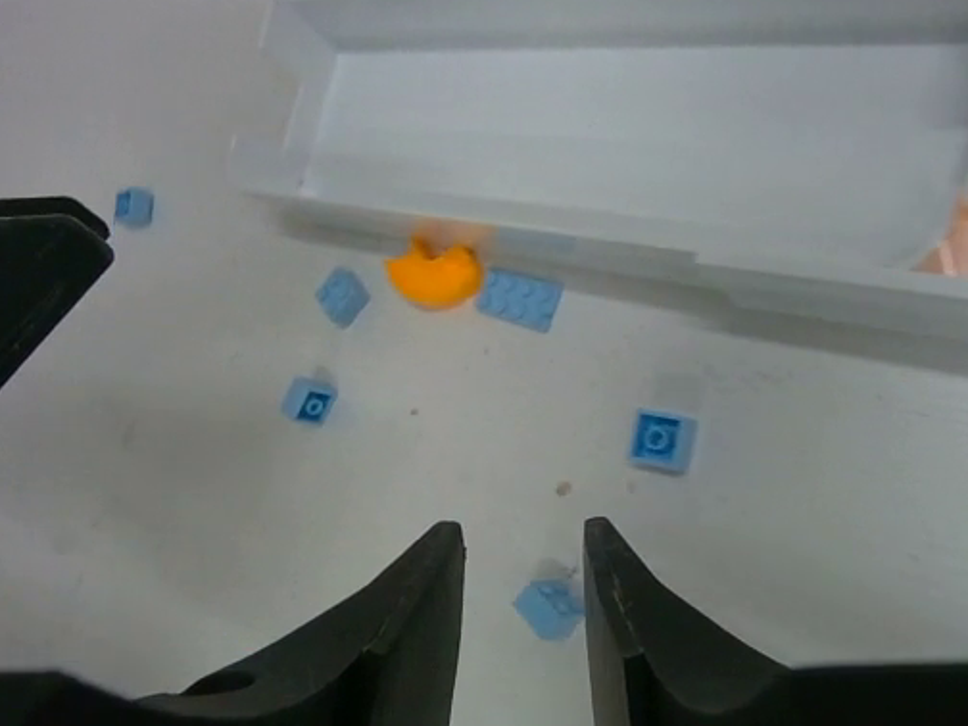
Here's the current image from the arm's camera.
Question: To swap the places of the small blue brick seen at (x=517, y=298) and the blue cube seen at (x=663, y=442), which way in the image must the small blue brick seen at (x=517, y=298) move, right or left?
Answer: Right.

Question: To widen the gap between the blue cube seen at (x=663, y=442) and the small blue brick seen at (x=517, y=298) by nudging only the small blue brick seen at (x=517, y=298), which side of the small blue brick seen at (x=517, y=298) do you touch, right or left, in the camera's view?
Answer: Right.

